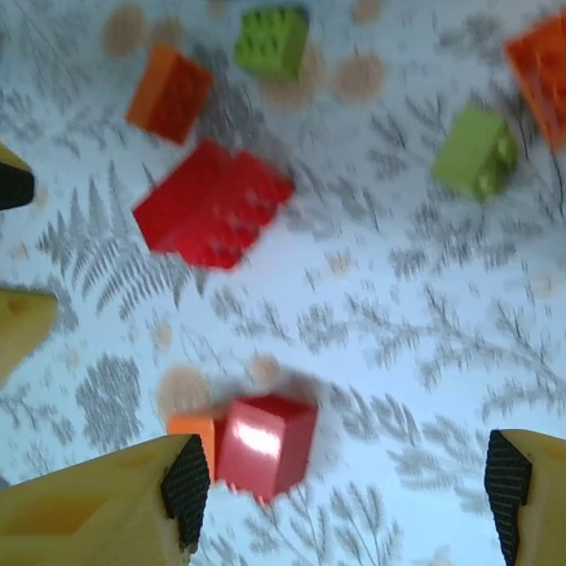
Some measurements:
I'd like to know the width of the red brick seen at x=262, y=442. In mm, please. 42 millimetres
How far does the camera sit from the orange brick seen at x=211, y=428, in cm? 24.1 centimetres
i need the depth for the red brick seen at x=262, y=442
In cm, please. 22.8 centimetres
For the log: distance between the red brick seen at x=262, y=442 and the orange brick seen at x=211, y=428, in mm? 30 millimetres
